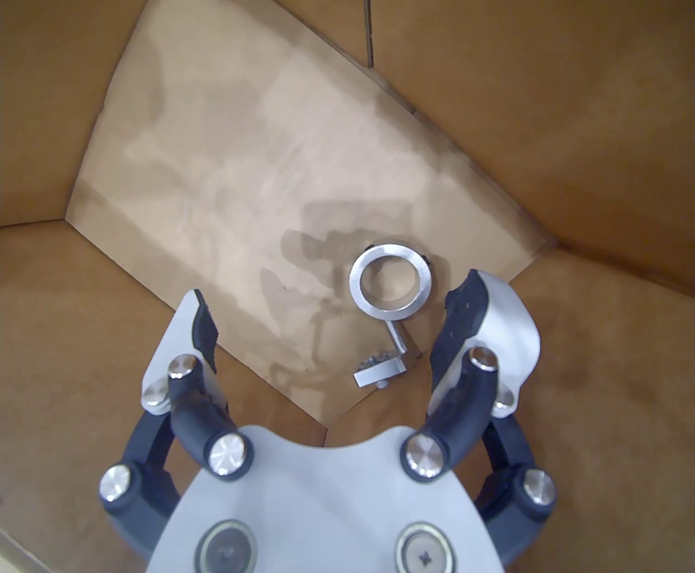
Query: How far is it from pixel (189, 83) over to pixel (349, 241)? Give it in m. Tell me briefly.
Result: Looks like 0.142 metres.
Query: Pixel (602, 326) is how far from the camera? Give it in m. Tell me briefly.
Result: It's roughly 0.094 metres from the lens.
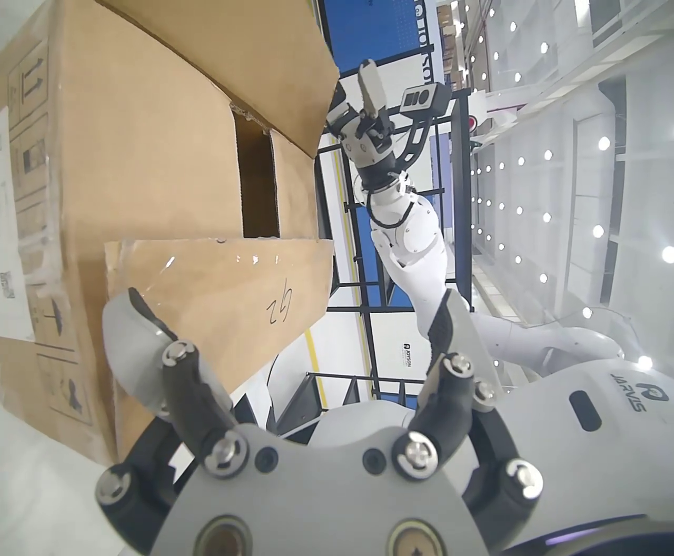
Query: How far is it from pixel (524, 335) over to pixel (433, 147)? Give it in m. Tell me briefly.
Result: Looks like 2.804 metres.
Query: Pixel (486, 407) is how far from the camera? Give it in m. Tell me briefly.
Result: It's roughly 0.076 metres from the lens.
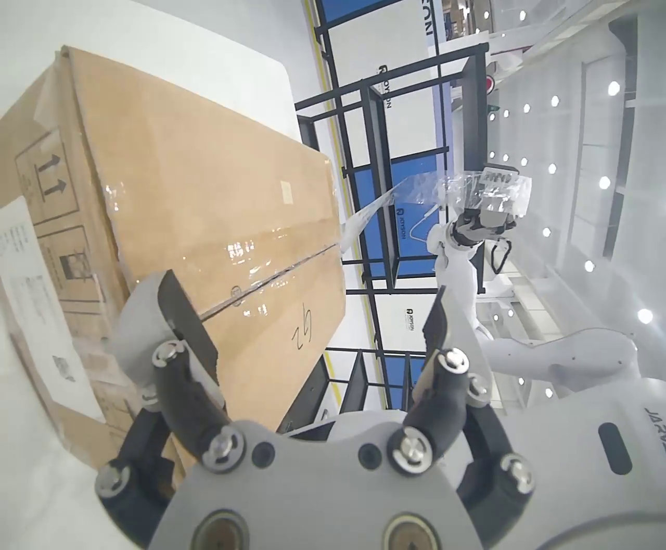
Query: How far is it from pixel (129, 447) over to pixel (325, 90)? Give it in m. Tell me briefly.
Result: Looks like 3.169 metres.
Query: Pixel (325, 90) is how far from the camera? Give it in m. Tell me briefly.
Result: It's roughly 2.516 metres from the lens.
